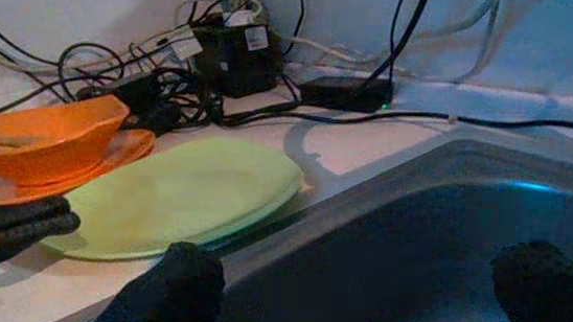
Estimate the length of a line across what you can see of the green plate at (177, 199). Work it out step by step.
True size ≈ 22.5 cm
Opposite edges: (48, 245), (291, 159)
Apparent size = √((291 − 48)² + (245 − 159)²) = 258 px
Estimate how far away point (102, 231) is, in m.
0.361
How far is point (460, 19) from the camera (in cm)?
45.5
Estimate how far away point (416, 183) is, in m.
0.386
